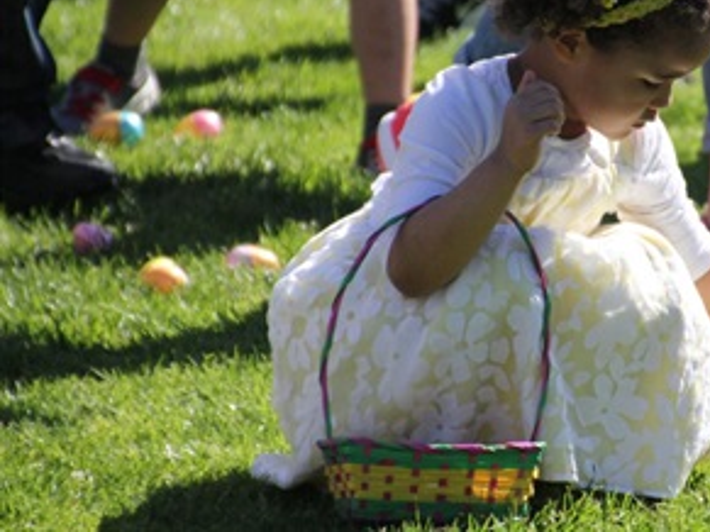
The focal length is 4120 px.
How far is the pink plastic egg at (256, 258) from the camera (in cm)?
910.9
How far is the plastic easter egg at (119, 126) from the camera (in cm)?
1135.2
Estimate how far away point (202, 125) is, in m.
11.555
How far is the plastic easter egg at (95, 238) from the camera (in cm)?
948.4
